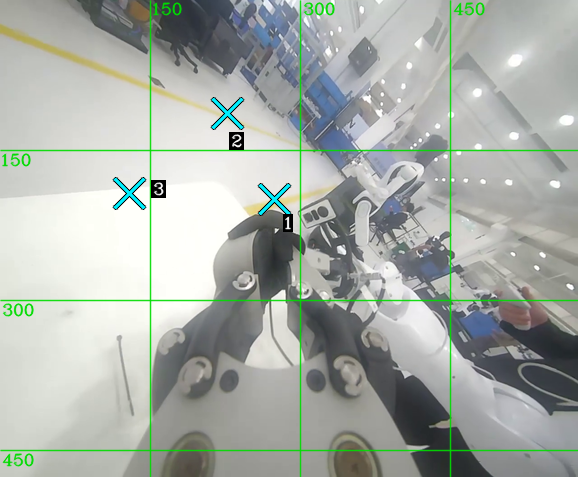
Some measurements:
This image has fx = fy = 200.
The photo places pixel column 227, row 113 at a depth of 293 cm.
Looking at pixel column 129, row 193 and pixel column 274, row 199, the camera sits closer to pixel column 129, row 193.
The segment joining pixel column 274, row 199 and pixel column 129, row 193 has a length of 205 cm.
